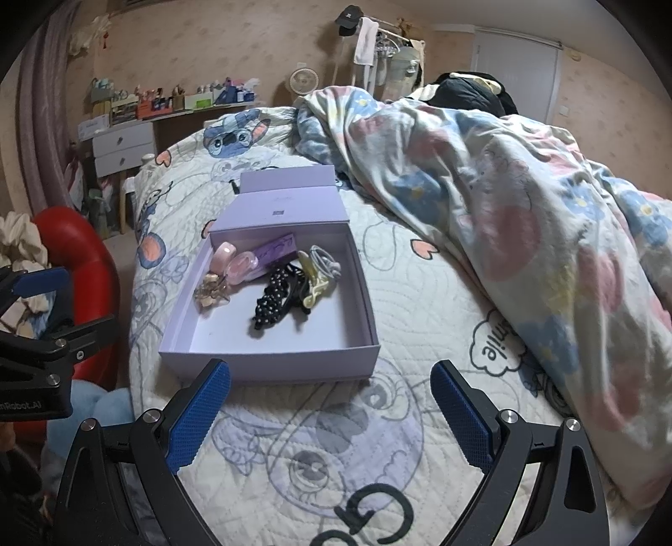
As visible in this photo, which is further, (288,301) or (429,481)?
(288,301)

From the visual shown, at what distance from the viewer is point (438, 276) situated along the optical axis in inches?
15.17

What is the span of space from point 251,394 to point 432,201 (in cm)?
44.7

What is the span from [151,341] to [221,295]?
0.12m

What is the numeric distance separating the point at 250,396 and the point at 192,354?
7.7cm

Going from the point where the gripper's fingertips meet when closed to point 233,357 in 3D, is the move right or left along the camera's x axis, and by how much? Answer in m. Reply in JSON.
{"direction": "left", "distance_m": 0.091}

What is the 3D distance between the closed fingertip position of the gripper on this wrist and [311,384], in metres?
0.15

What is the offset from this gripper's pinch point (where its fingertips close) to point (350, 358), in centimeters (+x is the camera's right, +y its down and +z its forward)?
(1.7, 2.9, 10.4)

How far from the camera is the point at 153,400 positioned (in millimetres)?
220

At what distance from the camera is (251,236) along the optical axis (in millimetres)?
381

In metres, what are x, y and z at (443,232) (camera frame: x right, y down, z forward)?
(0.211, -0.103, 0.449)

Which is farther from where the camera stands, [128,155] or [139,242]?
[128,155]

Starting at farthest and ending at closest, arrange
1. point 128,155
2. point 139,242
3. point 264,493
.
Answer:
1. point 128,155
2. point 139,242
3. point 264,493

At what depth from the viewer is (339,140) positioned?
0.66 metres

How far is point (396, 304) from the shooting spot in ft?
1.12

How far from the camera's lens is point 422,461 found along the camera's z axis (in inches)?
8.21

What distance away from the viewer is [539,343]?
26.6cm

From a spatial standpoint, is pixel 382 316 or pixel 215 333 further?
pixel 382 316

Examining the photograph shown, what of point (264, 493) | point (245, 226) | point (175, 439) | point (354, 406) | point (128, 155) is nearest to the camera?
point (175, 439)

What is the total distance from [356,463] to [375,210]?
18.56 inches

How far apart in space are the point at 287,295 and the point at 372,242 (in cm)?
18.2

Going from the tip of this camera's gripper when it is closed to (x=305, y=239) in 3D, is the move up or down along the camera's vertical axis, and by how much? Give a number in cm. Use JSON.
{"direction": "up", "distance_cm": 11.1}

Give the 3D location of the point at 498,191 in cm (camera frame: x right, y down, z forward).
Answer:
(27.0, -15.4, 33.5)

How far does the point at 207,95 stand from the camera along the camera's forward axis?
46.78 inches

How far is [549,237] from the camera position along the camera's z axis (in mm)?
257

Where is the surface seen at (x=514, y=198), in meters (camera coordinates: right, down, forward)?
(0.280, -0.135, 0.305)

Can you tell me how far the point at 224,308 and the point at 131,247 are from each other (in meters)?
1.35
